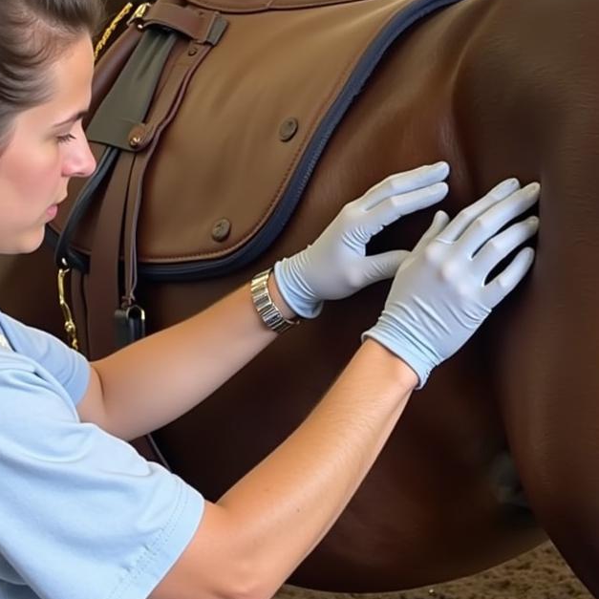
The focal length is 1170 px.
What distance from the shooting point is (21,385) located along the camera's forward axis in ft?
2.84

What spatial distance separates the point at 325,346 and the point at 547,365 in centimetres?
34

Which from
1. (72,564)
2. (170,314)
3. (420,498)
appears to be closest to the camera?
(72,564)

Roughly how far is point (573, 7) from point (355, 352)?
0.38 meters

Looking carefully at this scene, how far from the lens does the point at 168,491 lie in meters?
0.88

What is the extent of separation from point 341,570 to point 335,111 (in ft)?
1.72

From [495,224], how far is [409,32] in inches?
13.0

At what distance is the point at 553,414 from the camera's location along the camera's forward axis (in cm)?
94

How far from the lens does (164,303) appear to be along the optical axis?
1.43 metres

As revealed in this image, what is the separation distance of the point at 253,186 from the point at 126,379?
0.25 meters

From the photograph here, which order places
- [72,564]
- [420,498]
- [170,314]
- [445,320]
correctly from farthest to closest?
[170,314], [420,498], [445,320], [72,564]

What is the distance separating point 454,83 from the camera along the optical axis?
1077 mm

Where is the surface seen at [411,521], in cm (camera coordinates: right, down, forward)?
(12, 23, 123)

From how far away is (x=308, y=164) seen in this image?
48.4 inches

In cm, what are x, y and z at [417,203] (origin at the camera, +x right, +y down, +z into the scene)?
(11, -9, 107)

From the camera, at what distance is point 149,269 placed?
142 centimetres

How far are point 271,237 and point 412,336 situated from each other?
295mm

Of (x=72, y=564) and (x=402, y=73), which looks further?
(x=402, y=73)

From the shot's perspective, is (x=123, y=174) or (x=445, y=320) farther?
(x=123, y=174)

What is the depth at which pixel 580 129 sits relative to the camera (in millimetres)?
942

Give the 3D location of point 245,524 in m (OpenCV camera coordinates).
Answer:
(-0.04, 0.17, 0.90)

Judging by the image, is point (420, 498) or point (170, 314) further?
point (170, 314)

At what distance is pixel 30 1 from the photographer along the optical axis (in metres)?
0.91
